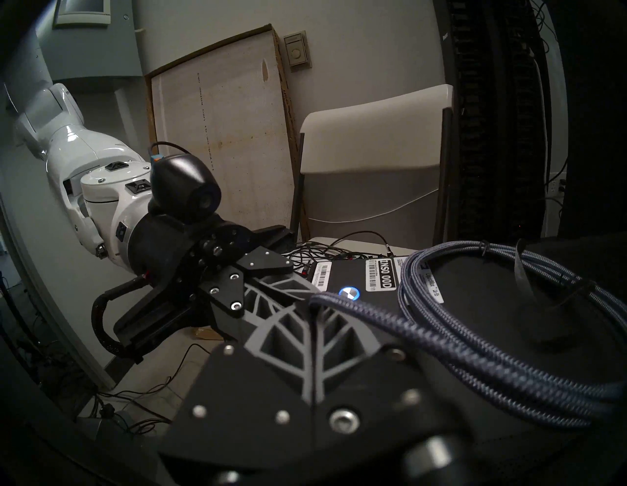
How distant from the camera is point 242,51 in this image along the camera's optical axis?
31.82 inches

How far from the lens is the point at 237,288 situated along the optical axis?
0.447 ft

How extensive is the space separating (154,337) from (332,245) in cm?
70.3

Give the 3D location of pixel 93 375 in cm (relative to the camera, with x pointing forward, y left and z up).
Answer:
(80.4, 93.2, -59.4)

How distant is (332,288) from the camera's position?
0.21m

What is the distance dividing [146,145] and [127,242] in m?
1.22

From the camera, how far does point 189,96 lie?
0.90 meters

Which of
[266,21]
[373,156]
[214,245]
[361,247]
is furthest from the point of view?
[266,21]

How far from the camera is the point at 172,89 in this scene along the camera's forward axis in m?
0.91

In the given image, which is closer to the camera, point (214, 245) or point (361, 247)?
point (214, 245)

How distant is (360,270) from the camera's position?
9.10 inches

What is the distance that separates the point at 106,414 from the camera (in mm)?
567

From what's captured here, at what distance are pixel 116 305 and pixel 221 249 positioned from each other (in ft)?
3.99

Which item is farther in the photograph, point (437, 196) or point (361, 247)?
point (437, 196)

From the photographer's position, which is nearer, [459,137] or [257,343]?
[257,343]

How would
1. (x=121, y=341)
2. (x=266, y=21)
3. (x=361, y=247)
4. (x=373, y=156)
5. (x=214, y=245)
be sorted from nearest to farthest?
1. (x=121, y=341)
2. (x=214, y=245)
3. (x=373, y=156)
4. (x=361, y=247)
5. (x=266, y=21)

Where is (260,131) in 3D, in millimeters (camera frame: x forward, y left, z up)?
(875, 186, 397)

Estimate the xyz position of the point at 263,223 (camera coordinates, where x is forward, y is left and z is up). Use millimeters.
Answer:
(959, 187, 59)

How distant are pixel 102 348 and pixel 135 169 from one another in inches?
45.16

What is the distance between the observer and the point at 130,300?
3.472ft

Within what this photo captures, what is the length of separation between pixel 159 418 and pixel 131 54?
1.51 metres

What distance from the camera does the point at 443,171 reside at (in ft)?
1.72

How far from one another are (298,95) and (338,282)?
91.8cm
